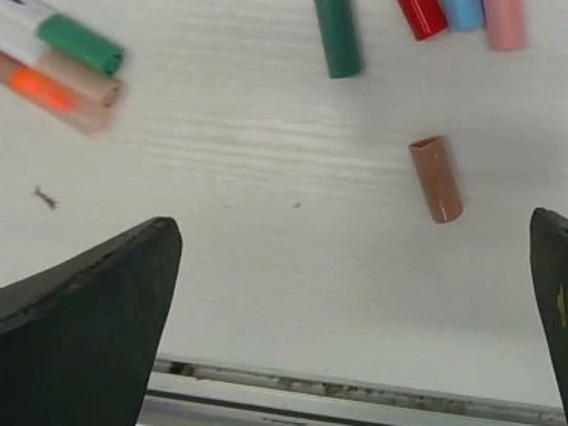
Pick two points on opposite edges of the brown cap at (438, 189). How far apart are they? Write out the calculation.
Physical size ≈ 3.2 cm
Opposite edges: (426, 139), (447, 221)
Apparent size = √((447 - 426)² + (221 - 139)²) = 85 px
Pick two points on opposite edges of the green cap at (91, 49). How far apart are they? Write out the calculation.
Physical size ≈ 3.3 cm
Opposite edges: (41, 22), (120, 64)
Apparent size = √((120 - 41)² + (64 - 22)²) = 89 px
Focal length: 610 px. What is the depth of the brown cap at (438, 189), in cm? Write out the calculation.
Depth = focal length · physical size / apparent size = 610 · 3.2 / 85 = 23.0 cm
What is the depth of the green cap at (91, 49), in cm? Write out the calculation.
Depth = focal length · physical size / apparent size = 610 · 3.3 / 89 = 22.6 cm
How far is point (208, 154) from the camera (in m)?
0.242
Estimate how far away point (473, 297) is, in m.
0.238
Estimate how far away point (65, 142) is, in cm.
25.2
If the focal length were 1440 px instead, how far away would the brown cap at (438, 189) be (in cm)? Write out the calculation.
Depth = focal length · physical size / apparent size = 1440 · 3.2 / 85 = 54.2 cm
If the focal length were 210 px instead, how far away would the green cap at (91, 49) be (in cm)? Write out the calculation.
Depth = focal length · physical size / apparent size = 210 · 3.3 / 89 = 7.8 cm
